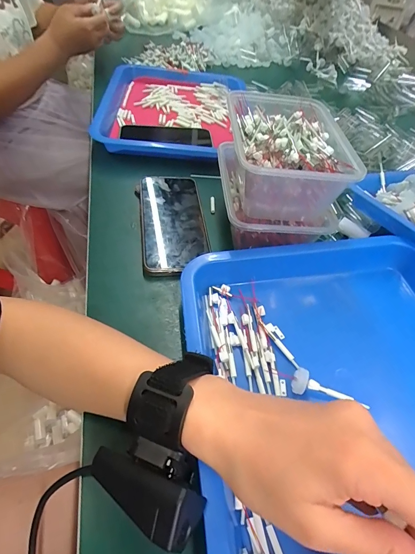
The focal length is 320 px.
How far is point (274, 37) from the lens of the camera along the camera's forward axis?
90.8 centimetres

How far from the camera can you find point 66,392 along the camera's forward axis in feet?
0.731

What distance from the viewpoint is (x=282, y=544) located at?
20.4 cm

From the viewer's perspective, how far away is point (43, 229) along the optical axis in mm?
818

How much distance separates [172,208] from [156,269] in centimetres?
10.0

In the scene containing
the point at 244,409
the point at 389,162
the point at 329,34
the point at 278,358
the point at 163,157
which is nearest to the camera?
the point at 244,409

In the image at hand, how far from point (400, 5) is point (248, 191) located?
2.699 meters

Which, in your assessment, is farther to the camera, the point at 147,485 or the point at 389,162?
the point at 389,162

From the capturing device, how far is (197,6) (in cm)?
102.5

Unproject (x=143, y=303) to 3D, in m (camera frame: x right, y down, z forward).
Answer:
(-0.066, 0.027, 0.324)

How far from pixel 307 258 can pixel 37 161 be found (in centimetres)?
64.8

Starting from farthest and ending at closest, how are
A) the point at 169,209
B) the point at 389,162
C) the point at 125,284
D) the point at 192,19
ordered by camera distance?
1. the point at 192,19
2. the point at 389,162
3. the point at 169,209
4. the point at 125,284

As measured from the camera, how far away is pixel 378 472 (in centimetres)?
13.1

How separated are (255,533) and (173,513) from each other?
0.240 feet

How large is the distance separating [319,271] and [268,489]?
9.63 inches

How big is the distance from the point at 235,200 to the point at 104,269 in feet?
0.542

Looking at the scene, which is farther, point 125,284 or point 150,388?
point 125,284

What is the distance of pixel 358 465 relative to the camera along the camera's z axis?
0.437 feet

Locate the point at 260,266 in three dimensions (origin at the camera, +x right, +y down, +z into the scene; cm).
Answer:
(5.6, -1.1, 33.6)

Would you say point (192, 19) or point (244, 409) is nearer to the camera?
point (244, 409)

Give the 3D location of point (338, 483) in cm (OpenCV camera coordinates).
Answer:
(5.6, 8.8, 13.6)

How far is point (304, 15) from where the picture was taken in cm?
90.9

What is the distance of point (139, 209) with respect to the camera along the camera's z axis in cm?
40.0
